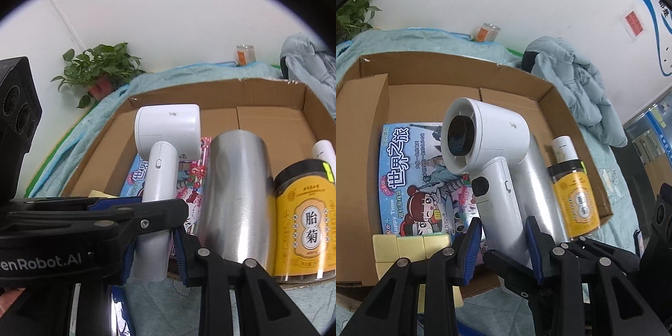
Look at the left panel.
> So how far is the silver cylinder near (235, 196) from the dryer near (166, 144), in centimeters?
I get 7.3 cm.
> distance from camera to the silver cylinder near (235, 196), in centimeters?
Estimated at 12.5 cm.
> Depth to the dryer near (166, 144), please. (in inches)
I'd estimate 5.0 in.
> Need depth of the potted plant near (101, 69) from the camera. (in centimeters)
It's roughly 56.9 cm from the lens.
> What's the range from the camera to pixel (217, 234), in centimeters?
Pixel (217, 234) sits about 11.4 cm away.
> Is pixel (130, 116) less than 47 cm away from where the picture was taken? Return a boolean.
true
